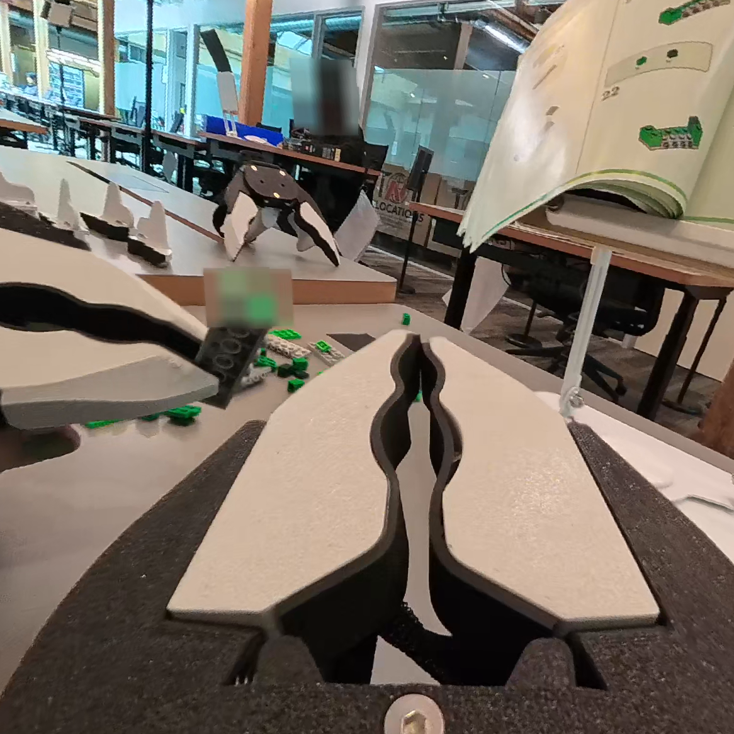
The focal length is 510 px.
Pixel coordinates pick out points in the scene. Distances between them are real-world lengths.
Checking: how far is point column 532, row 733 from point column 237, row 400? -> Approx. 12.8 inches
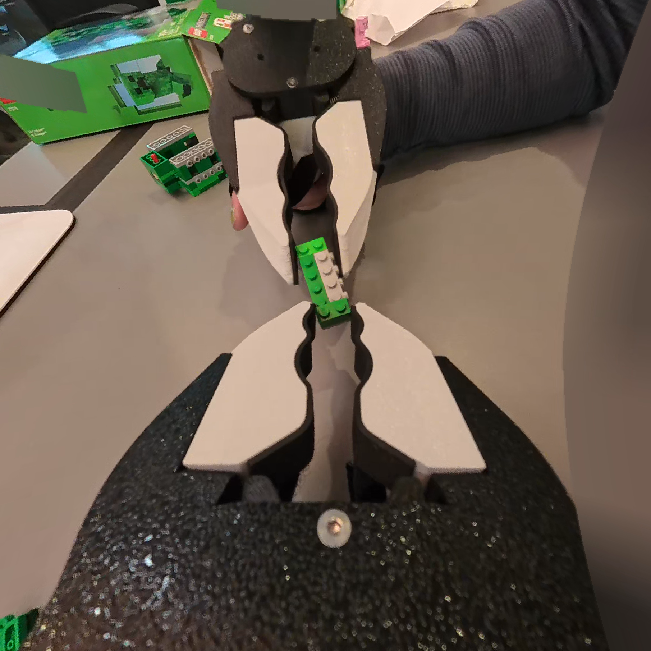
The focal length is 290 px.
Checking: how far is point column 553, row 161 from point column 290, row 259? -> Approx. 10.2 inches
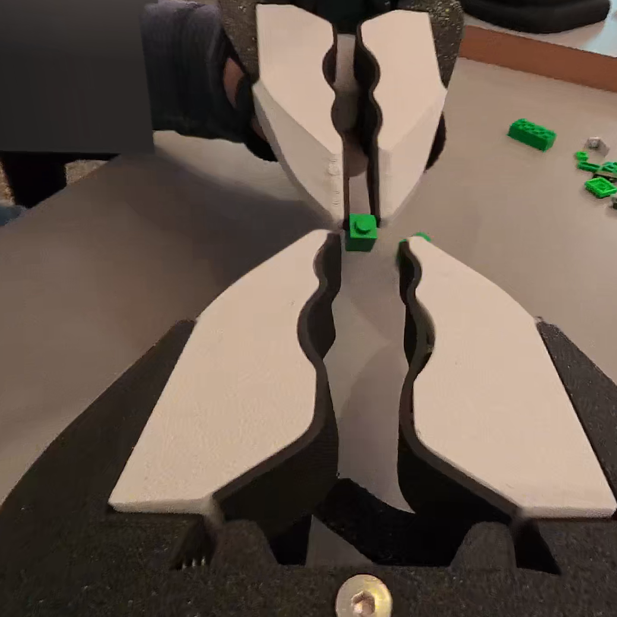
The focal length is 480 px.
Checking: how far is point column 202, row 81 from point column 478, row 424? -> Approx. 9.6 inches
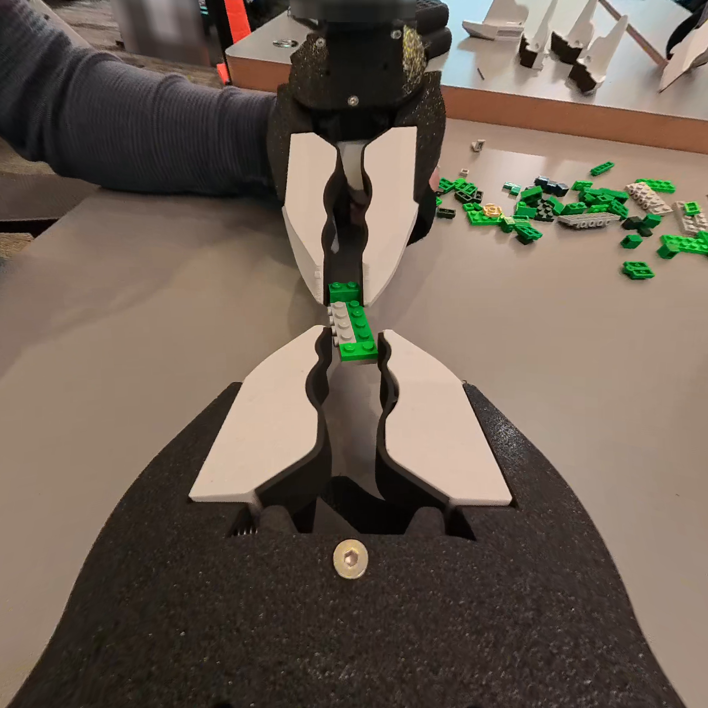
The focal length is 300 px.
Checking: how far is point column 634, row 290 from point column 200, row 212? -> Approx. 14.1 inches
